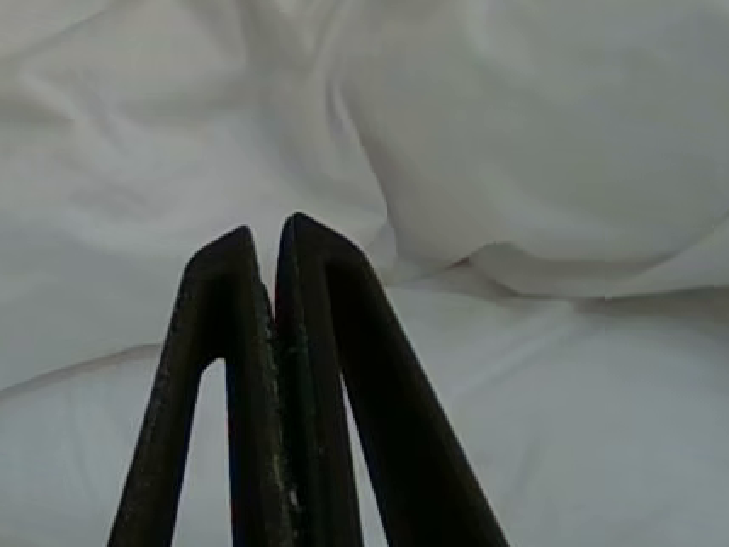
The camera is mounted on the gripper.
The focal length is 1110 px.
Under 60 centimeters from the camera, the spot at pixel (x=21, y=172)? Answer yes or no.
Yes
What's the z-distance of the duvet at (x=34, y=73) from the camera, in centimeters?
Its depth is about 43.4 centimeters.
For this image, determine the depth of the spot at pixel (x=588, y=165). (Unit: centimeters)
Estimated at 51.1 centimeters.
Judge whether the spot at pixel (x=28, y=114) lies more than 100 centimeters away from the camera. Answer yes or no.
No
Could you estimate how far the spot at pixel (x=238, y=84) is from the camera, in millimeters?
Somewhere near 489 millimeters.
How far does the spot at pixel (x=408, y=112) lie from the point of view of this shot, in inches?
It's 20.3 inches away.
